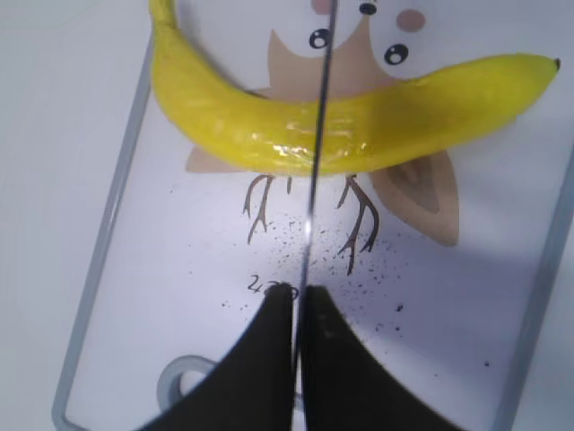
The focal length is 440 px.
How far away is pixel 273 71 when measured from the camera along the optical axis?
0.22 metres

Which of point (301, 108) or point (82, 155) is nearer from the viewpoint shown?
point (301, 108)

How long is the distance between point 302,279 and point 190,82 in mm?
108

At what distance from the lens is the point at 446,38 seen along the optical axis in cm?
21.0

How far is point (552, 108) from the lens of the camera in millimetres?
202

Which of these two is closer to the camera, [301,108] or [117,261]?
[301,108]

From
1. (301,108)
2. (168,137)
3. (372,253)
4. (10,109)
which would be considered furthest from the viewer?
(10,109)

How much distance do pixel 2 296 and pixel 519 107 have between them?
0.942 ft

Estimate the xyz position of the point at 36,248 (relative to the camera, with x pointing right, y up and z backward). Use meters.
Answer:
(-0.145, -0.027, -0.255)

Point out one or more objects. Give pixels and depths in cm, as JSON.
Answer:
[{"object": "board", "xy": [377, 288], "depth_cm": 21.4}, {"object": "banana", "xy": [233, 126], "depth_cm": 19.4}, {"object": "blade", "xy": [318, 135], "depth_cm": 18.6}]

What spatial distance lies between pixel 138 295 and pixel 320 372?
183 mm

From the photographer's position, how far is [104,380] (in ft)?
0.79

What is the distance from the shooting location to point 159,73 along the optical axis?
20.7cm

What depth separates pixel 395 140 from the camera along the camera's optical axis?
0.18 meters

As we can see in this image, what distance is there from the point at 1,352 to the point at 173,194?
0.468ft

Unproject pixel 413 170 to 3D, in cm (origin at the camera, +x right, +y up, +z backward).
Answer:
(5.9, 1.5, -21.1)

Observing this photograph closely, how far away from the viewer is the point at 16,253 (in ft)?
0.84

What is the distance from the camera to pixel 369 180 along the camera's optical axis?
215 mm
